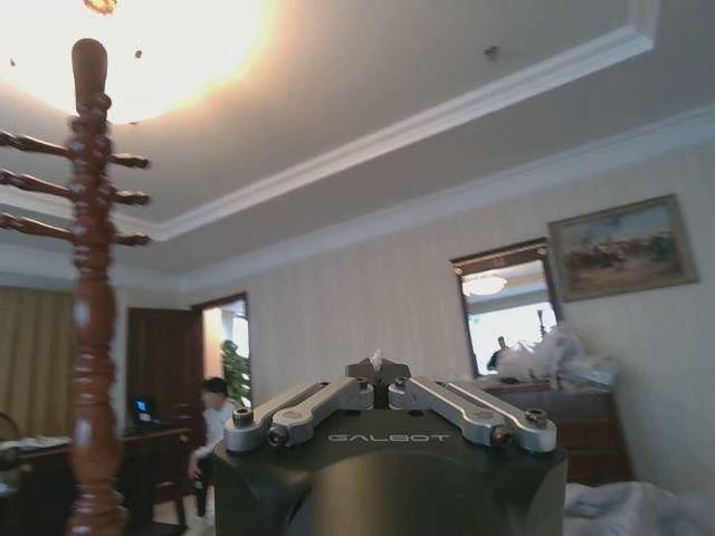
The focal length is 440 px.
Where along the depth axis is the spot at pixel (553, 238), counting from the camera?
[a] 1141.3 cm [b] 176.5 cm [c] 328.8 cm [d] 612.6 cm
[c]
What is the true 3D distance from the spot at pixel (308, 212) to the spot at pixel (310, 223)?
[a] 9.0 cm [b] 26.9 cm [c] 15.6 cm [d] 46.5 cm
[b]
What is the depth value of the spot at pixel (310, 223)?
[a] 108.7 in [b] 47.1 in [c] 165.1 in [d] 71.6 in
[c]
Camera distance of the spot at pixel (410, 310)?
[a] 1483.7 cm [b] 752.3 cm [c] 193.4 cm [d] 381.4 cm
[d]
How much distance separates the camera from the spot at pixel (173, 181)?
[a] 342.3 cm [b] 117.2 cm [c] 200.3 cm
[a]
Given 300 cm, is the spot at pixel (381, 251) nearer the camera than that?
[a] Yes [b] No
[b]
